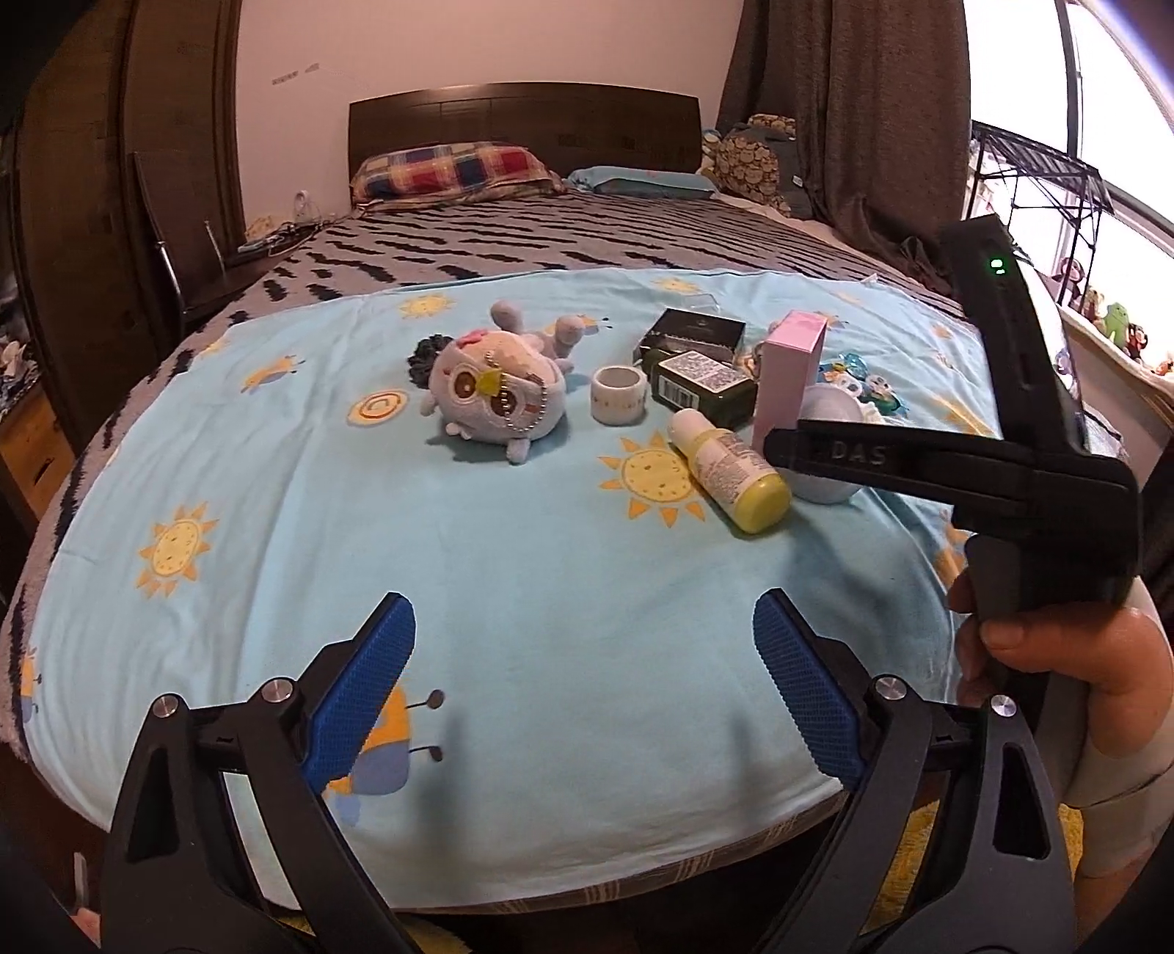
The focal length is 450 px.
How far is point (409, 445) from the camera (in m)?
0.248
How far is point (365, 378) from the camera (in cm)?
31.5
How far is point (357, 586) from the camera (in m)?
0.173
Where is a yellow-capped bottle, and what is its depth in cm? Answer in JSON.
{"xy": [748, 488], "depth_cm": 19.6}
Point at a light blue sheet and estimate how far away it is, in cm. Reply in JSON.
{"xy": [613, 730], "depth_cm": 13.7}
